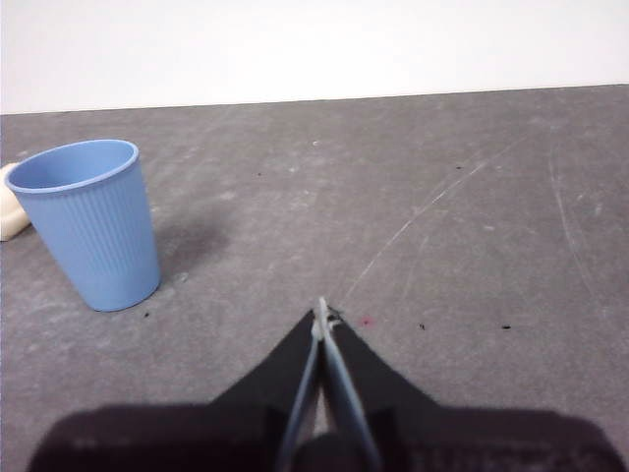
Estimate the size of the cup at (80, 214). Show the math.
Real size ~ 11.9 cm
Edges: (68, 145), (98, 310)
Size in pixels = sqrt((98 - 68)**2 + (310 - 145)**2) = 168 px
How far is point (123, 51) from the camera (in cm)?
71.4
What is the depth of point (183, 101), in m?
0.75
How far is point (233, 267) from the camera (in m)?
0.37
